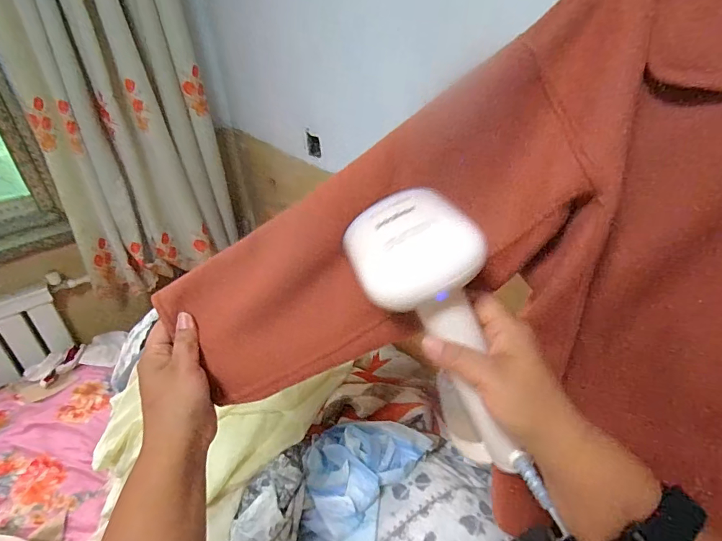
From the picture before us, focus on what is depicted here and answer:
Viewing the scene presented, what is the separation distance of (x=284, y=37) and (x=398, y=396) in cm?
124.0

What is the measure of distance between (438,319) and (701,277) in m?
0.280

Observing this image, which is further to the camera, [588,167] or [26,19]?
[26,19]

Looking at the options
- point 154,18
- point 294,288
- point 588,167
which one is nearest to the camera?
point 588,167

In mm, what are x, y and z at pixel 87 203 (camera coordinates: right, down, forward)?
(-850, -209, 1267)

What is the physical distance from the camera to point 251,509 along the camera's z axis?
692 mm

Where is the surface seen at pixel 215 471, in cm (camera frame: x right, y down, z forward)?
(-24.5, 33.8, 70.3)

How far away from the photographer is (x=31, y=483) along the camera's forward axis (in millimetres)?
1026

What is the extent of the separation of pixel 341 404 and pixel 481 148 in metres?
0.579

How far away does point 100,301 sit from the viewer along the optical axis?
1.449 meters

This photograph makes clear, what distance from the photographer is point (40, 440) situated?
1.140 m

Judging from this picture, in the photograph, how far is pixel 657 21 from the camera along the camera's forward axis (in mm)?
335

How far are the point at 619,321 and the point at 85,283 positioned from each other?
1513mm

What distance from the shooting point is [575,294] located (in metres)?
0.391

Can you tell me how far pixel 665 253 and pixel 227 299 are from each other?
1.395 ft

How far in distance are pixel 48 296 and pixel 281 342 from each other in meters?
1.392

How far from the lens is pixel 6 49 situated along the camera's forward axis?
1084 millimetres

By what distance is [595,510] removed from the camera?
0.297 m

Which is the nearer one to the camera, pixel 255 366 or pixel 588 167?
pixel 588 167

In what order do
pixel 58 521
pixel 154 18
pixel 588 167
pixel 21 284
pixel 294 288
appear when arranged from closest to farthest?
pixel 588 167
pixel 294 288
pixel 58 521
pixel 154 18
pixel 21 284

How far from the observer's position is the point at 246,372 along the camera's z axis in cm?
41.4

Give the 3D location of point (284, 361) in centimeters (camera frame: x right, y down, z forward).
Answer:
(-7.7, 9.0, 42.0)
